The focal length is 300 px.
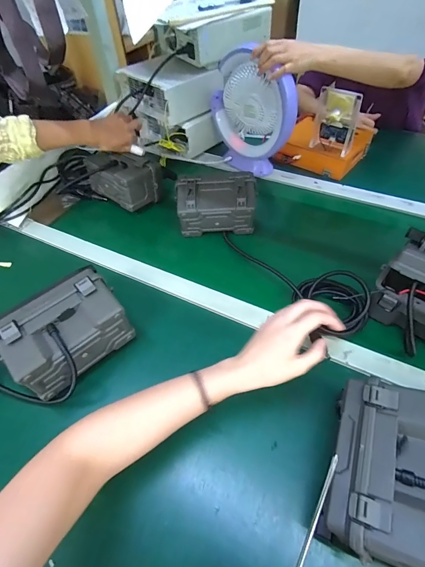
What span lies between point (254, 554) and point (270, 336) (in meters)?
0.24

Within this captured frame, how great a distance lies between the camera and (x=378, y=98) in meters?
0.88

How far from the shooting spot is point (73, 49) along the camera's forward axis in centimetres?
165.9

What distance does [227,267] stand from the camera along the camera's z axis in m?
0.81

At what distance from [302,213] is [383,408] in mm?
852

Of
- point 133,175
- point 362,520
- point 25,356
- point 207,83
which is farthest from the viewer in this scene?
point 207,83

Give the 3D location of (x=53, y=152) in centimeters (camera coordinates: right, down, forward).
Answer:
(-37.5, -30.8, 71.7)

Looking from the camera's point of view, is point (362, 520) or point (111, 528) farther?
point (111, 528)

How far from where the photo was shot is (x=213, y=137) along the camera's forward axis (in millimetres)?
857

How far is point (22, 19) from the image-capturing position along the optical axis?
335 mm

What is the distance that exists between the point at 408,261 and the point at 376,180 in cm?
62.6

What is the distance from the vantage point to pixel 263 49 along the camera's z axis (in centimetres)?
61.4

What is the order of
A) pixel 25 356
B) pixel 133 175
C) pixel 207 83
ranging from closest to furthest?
1. pixel 25 356
2. pixel 133 175
3. pixel 207 83

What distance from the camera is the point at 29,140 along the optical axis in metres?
0.56

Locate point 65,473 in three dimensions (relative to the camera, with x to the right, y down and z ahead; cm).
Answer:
(-14.0, 18.1, 29.2)

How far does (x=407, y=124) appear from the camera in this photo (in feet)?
3.02

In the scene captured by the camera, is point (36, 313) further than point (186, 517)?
Yes

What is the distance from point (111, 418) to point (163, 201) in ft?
1.89

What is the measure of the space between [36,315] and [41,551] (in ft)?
0.91

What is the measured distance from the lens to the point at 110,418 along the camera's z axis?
332mm

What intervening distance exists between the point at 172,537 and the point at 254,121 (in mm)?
838

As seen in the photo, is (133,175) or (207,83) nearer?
(133,175)

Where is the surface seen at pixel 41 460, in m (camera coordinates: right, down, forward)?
(-0.170, 0.175, 0.304)
